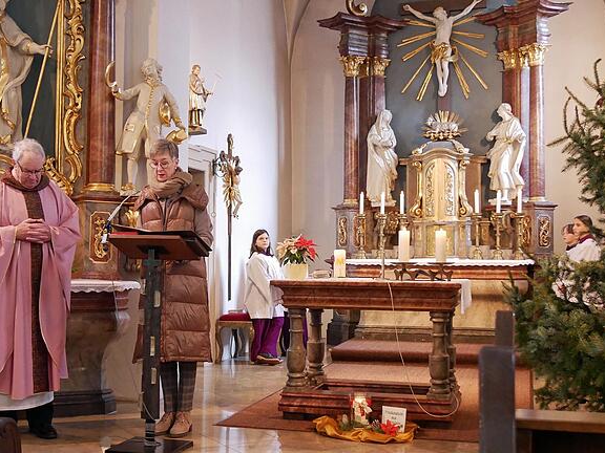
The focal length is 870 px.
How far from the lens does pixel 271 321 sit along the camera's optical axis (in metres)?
10.5

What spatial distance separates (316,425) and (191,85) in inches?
200

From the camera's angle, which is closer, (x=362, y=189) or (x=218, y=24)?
(x=218, y=24)

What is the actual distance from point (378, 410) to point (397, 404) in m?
0.14

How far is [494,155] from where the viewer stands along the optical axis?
42.4ft

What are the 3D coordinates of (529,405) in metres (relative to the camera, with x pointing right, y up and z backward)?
(1.65, -1.30, -6.33)

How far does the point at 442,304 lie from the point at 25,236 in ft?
8.92

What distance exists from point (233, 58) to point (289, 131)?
2.90 meters

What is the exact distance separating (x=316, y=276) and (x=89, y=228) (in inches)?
75.0

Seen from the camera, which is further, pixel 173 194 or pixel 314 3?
pixel 314 3

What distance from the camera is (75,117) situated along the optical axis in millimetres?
7070

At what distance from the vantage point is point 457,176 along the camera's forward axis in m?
13.0

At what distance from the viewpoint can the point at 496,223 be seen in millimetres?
12757

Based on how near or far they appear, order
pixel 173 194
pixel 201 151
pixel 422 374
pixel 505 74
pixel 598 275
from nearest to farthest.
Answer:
pixel 598 275, pixel 173 194, pixel 422 374, pixel 201 151, pixel 505 74

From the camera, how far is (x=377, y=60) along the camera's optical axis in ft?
45.5

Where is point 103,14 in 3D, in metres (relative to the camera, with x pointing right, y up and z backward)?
(-1.62, 1.73, -7.10)

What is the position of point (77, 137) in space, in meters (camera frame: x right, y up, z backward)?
(-1.83, 0.72, -7.11)

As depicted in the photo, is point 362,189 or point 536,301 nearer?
point 536,301

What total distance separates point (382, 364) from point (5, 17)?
4.79 metres

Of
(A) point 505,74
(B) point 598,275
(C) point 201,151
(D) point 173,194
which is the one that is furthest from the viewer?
(A) point 505,74

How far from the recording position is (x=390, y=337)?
10120 millimetres

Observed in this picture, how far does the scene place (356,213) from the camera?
1363 centimetres

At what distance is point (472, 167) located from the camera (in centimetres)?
1322
